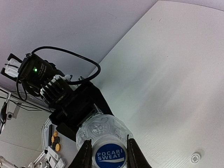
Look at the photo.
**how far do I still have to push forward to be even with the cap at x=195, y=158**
Something like 4.8 cm.

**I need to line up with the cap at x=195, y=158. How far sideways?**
From here, 23.1 cm right.

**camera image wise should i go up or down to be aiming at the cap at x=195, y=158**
The answer is down.

